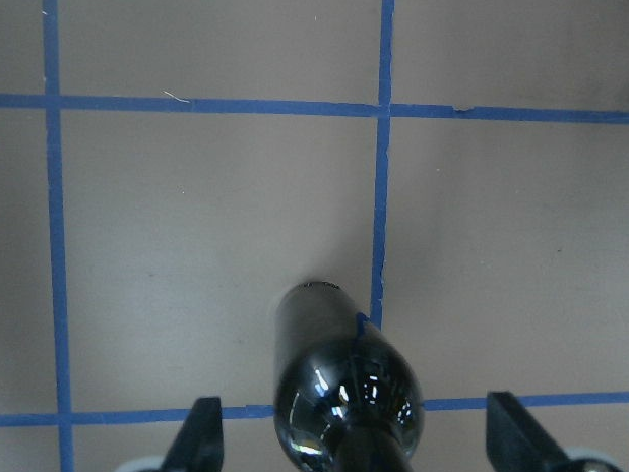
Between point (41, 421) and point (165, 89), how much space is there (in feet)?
0.888

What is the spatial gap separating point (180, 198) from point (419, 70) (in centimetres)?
20.6

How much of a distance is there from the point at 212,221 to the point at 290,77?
12.2 cm

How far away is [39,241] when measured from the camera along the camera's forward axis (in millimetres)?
347

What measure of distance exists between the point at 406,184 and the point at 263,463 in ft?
0.832

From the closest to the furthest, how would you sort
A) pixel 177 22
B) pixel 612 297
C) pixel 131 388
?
1. pixel 177 22
2. pixel 131 388
3. pixel 612 297

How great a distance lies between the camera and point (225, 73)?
345mm

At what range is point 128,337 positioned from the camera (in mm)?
362

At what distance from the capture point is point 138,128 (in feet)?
1.128

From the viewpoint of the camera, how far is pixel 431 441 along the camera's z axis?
39.7 cm

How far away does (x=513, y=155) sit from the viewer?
0.373m

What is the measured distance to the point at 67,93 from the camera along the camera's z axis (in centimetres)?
33.6

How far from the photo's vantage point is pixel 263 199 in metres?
0.359

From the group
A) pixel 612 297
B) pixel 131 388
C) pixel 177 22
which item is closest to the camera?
pixel 177 22

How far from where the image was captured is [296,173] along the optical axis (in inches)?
14.11

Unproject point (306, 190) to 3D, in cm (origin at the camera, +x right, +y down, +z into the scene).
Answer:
(-0.6, -3.5, 36.1)

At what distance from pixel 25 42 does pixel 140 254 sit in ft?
0.555

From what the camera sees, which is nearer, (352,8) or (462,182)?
(352,8)

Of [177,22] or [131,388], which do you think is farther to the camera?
[131,388]

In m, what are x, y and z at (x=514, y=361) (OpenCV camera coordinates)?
(0.169, 0.106, 0.395)

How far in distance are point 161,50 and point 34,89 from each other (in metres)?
0.094

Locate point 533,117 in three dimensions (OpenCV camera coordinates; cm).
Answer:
(17.5, -9.4, 37.1)
